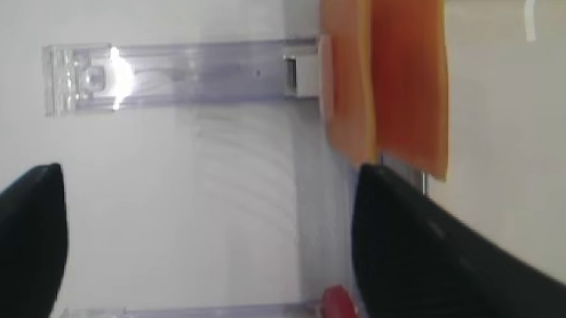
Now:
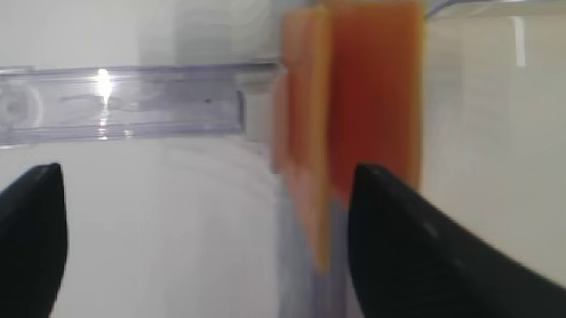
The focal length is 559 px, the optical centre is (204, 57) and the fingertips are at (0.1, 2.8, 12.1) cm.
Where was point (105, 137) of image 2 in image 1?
[173, 104]
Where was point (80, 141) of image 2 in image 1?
[151, 108]
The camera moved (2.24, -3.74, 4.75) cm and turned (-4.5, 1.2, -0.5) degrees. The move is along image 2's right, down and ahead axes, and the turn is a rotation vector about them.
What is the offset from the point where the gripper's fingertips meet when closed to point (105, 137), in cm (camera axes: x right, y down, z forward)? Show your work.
Match in image 1: (173, 104)
Lens distortion: small
Without the rotation = (173, 104) rotated by (4.5, -1.2, 0.5) degrees = (161, 60)
Parallax in y = 60 - 137 = -77 px
Pixels from centre = 60 - 57 = 3 px
Depth = (focal length × move down - pixels from centre × move ahead) / parallax = (559 × (-3.74) - 3 × 4.75) / (-77) = (-2090.66 - 14.25) / (-77) = -2104.91 / (-77) = 27.3 cm
Right of the camera = (x - centre x) × depth / focal length = (105 - 204) × 27.3 / 559 = -4.8 cm
Down from the camera = (y - centre y) × depth / focal length = (137 - 57) × 27.3 / 559 = 3.9 cm
From the fingertips = (right, down, depth) - fingertips = (-4.8, 3.9, 27.3) - (0.1, 2.8, 12.1) = (-4.9, 1.1, 15.2) cm
Would the fingertips close on that exact spot? no
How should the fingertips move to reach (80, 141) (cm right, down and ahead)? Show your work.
Match in image 1: (151, 108)
Lens distortion: small
Without the rotation = (151, 108) rotated by (4.5, -1.2, 0.5) degrees = (139, 64)
Parallax in y = 64 - 141 = -77 px
Pixels from centre = 64 - 57 = 7 px
Depth = (focal length × move down - pixels from centre × move ahead) / parallax = (559 × (-3.74) - 7 × 4.75) / (-77) = (-2090.66 - 33.25) / (-77) = -2123.91 / (-77) = 27.6 cm
Right of the camera = (x - centre x) × depth / focal length = (80 - 204) × 27.6 / 559 = -6.1 cm
Down from the camera = (y - centre y) × depth / focal length = (141 - 57) × 27.6 / 559 = 4.1 cm
From the fingertips = (right, down, depth) - fingertips = (-6.1, 4.1, 27.6) - (0.1, 2.8, 12.1) = (-6.2, 1.3, 15.5) cm
Would the fingertips close on that exact spot? no
